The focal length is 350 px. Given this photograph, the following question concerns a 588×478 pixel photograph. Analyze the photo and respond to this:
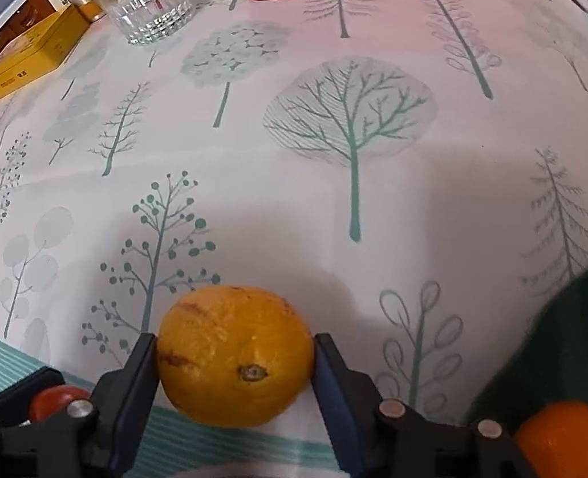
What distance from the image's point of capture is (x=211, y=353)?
9.4 cm

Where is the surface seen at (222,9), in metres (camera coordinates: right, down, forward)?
(-0.058, -0.218, 0.273)

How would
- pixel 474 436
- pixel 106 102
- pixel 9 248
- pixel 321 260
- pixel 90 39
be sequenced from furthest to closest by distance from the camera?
pixel 90 39 → pixel 106 102 → pixel 9 248 → pixel 321 260 → pixel 474 436

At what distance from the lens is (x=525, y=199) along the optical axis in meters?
0.145

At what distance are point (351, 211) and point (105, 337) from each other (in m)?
0.142

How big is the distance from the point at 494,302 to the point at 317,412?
0.289 ft

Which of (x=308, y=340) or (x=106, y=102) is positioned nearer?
(x=308, y=340)

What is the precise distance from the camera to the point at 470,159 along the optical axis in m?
0.159

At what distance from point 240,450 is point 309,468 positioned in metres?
0.030

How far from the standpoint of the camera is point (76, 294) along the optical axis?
0.578ft

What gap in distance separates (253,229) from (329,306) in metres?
0.053

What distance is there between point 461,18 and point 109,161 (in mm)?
285

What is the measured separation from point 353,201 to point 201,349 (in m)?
0.101

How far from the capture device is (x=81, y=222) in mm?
199

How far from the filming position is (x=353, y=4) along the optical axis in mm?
233

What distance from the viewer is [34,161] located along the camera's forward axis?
247 millimetres

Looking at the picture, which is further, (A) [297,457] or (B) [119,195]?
(B) [119,195]

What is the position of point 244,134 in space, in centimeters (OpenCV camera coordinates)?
(-2.7, -6.1, 19.5)

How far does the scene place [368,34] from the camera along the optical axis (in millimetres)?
213

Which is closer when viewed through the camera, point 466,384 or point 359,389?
point 359,389

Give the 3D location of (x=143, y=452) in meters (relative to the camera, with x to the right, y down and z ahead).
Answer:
(-0.068, 0.102, 0.132)

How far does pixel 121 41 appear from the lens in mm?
300

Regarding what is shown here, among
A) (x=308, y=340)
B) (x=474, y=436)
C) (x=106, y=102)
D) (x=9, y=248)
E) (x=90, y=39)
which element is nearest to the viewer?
(x=474, y=436)
